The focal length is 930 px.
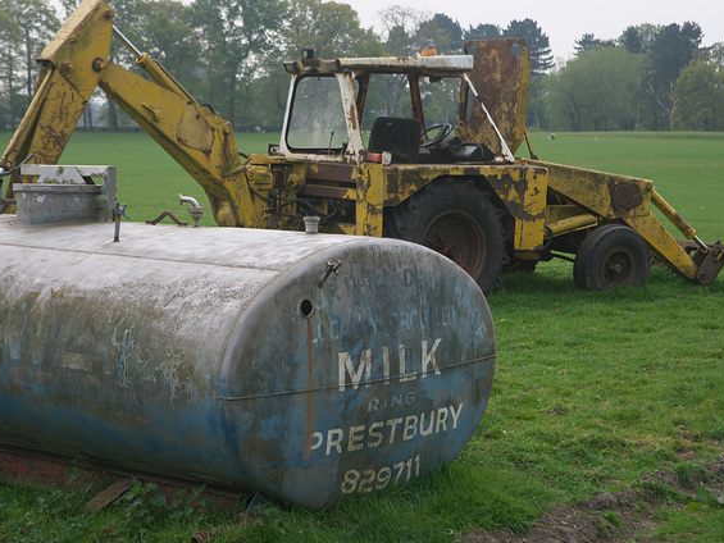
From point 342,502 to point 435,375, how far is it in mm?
796

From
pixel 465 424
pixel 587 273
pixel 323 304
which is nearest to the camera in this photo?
pixel 323 304

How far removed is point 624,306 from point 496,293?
1.46 meters

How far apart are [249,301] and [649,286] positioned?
8.80 metres

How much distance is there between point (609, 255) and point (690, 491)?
6.33m

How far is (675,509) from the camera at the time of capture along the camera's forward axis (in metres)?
4.93

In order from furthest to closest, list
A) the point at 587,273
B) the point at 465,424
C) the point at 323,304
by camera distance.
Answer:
the point at 587,273, the point at 465,424, the point at 323,304

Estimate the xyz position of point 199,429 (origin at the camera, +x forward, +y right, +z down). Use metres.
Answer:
(3.85, -0.68, 0.66)

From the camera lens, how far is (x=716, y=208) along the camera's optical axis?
24529mm

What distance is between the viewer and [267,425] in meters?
3.89

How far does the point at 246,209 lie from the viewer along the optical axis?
34.5 ft

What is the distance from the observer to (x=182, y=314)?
400 centimetres

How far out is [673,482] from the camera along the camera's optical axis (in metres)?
5.28

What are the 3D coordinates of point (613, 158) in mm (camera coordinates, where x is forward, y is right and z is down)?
(50704, 13669, -6173)

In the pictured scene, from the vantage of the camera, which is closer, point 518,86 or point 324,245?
point 324,245

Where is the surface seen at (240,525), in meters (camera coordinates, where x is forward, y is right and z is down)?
(3.99, -0.52, 1.10)

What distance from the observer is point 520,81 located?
11.6 m

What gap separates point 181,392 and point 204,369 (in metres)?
0.16

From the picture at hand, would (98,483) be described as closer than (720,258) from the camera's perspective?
Yes

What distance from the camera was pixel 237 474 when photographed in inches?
154

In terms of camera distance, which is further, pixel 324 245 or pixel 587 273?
pixel 587 273

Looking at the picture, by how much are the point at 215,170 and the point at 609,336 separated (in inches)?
181

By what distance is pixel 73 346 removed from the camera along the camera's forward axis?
13.7ft
